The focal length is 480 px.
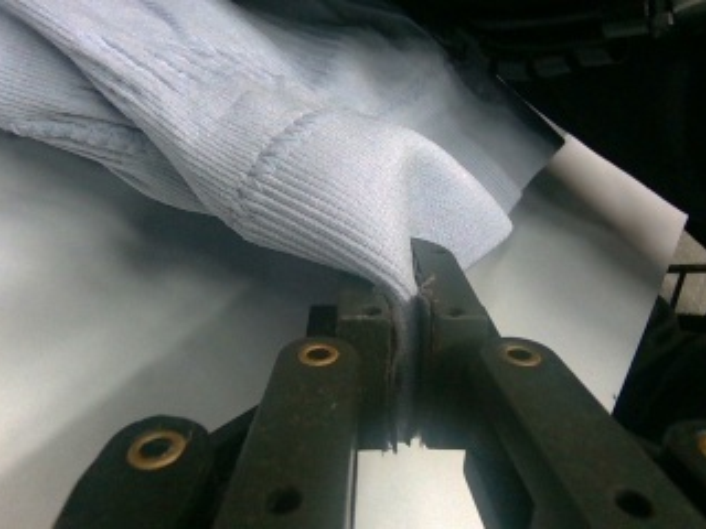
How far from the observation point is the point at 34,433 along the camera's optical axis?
0.111m

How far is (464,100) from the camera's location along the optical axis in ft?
0.693

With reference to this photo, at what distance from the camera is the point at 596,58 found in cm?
18.6

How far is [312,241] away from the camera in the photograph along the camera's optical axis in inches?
3.76

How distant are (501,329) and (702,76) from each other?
0.397ft

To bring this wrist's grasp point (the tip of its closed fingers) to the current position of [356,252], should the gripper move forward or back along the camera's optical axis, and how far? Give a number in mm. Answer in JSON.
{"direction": "back", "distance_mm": 20}

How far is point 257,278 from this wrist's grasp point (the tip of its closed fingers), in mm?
56

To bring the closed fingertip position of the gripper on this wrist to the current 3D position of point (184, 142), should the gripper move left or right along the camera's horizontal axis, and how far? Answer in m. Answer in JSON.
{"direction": "left", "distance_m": 0.043}

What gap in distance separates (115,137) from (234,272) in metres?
0.054

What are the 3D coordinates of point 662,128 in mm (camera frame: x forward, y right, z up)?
(196, 126, 55)

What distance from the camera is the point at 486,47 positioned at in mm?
203

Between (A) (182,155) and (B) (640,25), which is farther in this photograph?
(B) (640,25)

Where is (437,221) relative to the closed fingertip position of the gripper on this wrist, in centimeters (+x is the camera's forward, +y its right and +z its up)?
(2.6, 1.7, 2.0)

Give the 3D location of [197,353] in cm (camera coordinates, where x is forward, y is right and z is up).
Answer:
(13.5, -4.4, -2.5)

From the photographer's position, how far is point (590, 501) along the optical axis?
0.048 m

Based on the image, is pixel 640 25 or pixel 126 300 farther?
pixel 640 25

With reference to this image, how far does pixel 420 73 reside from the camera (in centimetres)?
20.2

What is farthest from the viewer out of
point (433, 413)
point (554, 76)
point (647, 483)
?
point (554, 76)

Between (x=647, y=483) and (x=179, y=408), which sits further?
(x=179, y=408)

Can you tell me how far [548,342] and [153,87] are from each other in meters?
0.167

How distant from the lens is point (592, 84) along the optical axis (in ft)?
0.662

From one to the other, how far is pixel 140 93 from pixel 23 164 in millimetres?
67

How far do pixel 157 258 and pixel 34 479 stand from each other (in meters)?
0.064

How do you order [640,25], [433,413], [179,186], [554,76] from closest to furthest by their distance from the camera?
[433,413]
[179,186]
[640,25]
[554,76]

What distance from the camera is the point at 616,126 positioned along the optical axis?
208 millimetres

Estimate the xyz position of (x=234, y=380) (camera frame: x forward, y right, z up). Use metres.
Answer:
(0.136, -0.034, -0.033)
